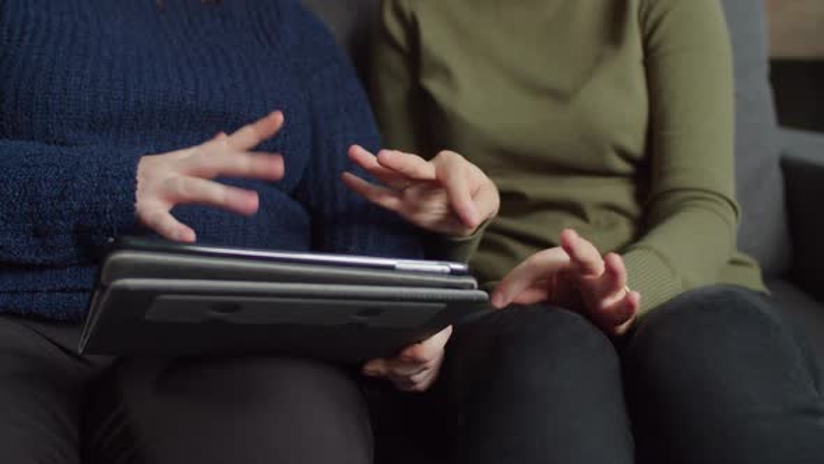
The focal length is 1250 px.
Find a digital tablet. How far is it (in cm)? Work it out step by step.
Pixel: (270, 302)
Opposite edges: (91, 305), (488, 302)
Span in pixels = sqrt((488 - 91)^2 + (305 - 302)^2) = 397 px
Actual span: about 26.0 cm
Distance = focal length * actual span / span in pixels = 1250 * 26.0 / 397 = 81.9 cm
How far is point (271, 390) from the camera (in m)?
0.930
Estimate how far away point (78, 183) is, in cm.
94.3
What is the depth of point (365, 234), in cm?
113.5
